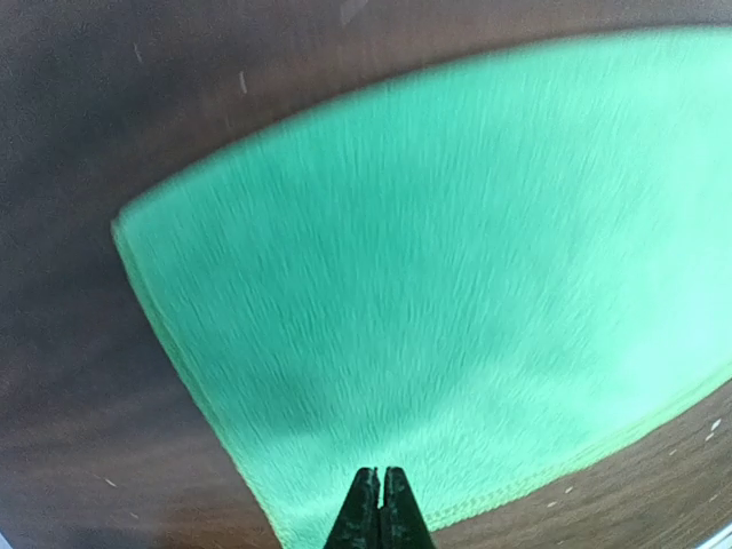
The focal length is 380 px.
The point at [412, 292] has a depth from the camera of 12.0 cm.
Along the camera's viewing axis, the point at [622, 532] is 14.8 cm out.
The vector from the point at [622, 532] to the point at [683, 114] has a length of 20.3 cm.
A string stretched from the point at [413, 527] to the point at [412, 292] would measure 7.1 cm.
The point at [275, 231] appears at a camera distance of 11.6 cm.
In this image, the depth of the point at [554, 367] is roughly 12.6 cm.
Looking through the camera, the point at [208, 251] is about 11.7 cm away.
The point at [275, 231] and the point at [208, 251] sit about 2.4 cm from each other.
